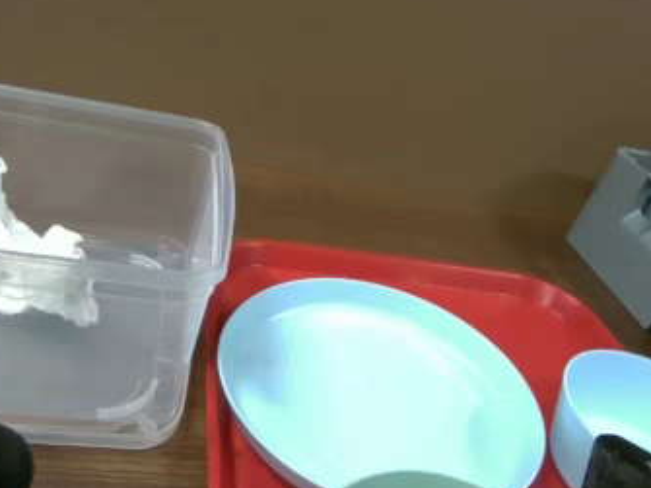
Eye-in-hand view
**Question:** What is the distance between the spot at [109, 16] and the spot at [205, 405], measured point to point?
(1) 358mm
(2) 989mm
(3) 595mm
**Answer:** (1)

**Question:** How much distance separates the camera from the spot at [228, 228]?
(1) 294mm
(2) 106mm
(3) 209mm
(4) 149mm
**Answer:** (1)

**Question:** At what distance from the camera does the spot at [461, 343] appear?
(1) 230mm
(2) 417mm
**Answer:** (2)

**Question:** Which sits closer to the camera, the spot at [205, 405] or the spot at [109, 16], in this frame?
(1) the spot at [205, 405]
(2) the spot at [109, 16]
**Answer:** (1)

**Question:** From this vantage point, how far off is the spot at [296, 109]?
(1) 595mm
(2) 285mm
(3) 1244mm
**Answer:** (1)

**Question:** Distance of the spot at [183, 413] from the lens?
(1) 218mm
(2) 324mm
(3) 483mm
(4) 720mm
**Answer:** (2)

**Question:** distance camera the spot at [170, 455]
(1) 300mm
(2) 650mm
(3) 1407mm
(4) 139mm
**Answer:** (1)

